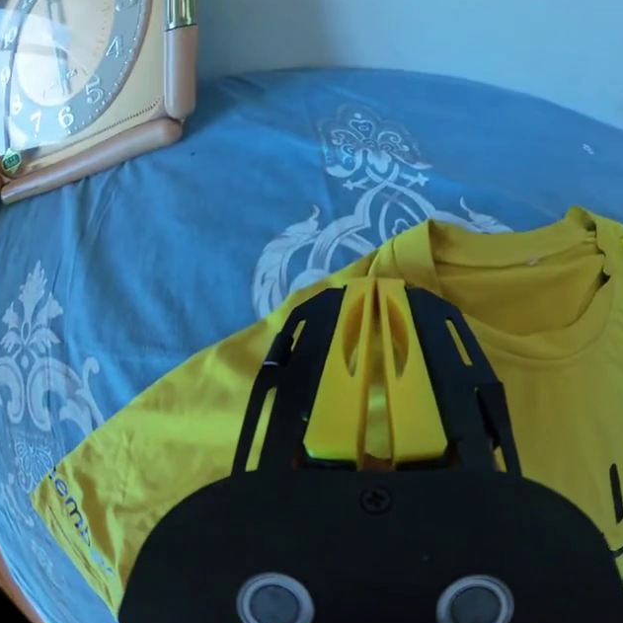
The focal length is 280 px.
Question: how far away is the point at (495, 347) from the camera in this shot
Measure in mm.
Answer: Around 184 mm

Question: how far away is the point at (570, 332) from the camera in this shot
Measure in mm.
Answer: Around 186 mm

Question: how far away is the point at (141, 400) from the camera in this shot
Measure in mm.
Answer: Around 197 mm

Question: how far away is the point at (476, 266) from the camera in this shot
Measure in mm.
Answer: Around 210 mm

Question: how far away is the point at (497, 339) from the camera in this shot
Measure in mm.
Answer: Around 186 mm

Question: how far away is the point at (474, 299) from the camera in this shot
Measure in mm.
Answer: Around 201 mm

